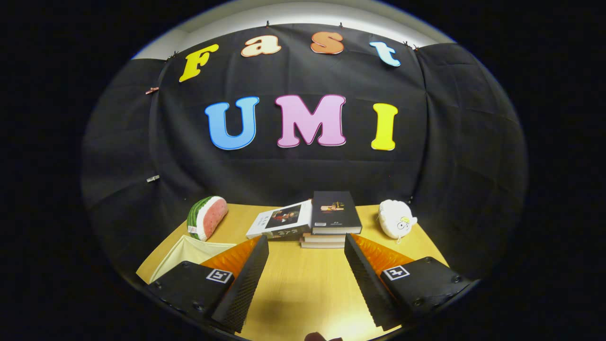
Operator: Measure the watermelon-slice plush seen at x=207, y=218 to the white plush toy seen at x=396, y=219, straight line. Give it in cm.
Robot: 74.9
Operator: Measure the wooden table seen at x=303, y=284 to the white book seen at x=279, y=222, straight line. Give it in cm.
Robot: 27.0
Operator: Measure point x=362, y=227 to point x=292, y=124, straight line. Give it in cm.
Robot: 64.5
Operator: Measure point x=343, y=180 to point x=274, y=100, straight line. Give it in cm.
Robot: 62.1
Operator: Measure point x=394, y=210 to point x=263, y=150, straight line. Give it in cm.
Robot: 69.5
